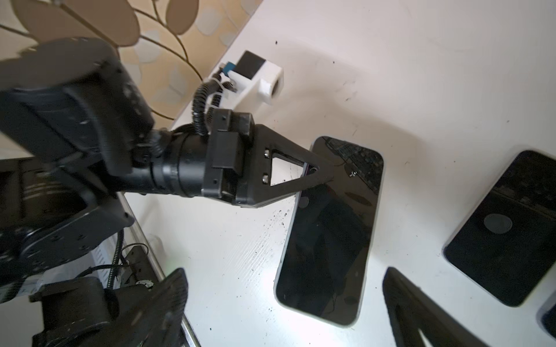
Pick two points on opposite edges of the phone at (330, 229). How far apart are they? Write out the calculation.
Physical span ≈ 7.2 cm
Opposite edges: (291, 220), (370, 240)
Apparent span = √((370 − 291)² + (240 − 220)²) = 81 px
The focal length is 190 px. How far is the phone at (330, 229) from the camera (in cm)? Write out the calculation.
Distance from the camera = focal length × physical span ÷ apparent span = 190 × 7.2 ÷ 81 = 16.9 cm
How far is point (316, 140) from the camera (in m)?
0.20
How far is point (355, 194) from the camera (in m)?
0.18
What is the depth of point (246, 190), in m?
0.16
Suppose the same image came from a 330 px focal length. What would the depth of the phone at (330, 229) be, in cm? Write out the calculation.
Distance from the camera = focal length × physical span ÷ apparent span = 330 × 7.2 ÷ 81 = 29.3 cm
